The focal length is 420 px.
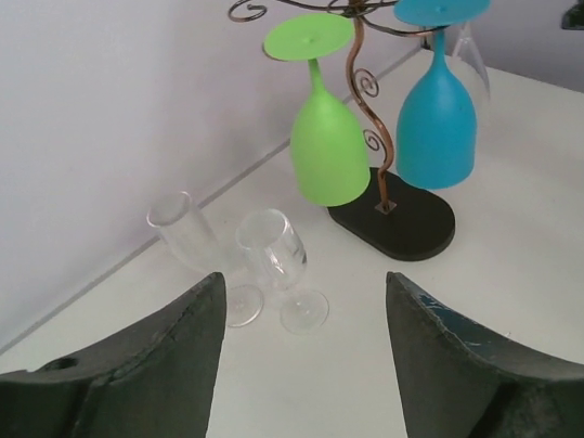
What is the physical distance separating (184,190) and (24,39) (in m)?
0.325

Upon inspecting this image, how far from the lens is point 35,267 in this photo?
2.264ft

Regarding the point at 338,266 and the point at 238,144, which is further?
the point at 238,144

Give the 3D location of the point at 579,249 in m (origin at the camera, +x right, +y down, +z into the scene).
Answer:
(0.366, 0.039, 0.516)

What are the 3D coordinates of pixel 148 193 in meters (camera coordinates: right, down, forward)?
(-0.248, -0.044, 0.746)

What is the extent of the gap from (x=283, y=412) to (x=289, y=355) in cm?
7.2

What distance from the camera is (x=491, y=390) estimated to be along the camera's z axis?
6.2cm

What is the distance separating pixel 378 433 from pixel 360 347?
0.102 metres

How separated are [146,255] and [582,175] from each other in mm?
704

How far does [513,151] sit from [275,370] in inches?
19.56

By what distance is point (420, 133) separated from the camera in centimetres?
39.3

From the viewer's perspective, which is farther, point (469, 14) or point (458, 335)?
point (469, 14)

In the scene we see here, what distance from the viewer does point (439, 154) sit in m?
0.396

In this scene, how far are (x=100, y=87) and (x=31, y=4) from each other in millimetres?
121

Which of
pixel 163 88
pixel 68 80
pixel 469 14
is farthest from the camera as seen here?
pixel 163 88

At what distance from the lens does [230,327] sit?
59.3 centimetres

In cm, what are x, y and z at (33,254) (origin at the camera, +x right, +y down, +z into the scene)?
(-40.8, 5.6, 67.7)

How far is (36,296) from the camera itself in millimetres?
714

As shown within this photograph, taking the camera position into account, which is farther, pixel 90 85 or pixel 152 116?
pixel 152 116

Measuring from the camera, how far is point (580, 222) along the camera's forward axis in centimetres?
54.1

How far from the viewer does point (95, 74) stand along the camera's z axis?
1.996 feet

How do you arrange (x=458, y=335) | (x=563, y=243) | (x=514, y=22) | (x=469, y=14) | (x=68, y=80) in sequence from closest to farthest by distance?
1. (x=458, y=335)
2. (x=469, y=14)
3. (x=563, y=243)
4. (x=68, y=80)
5. (x=514, y=22)

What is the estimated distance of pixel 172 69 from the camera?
0.668 metres
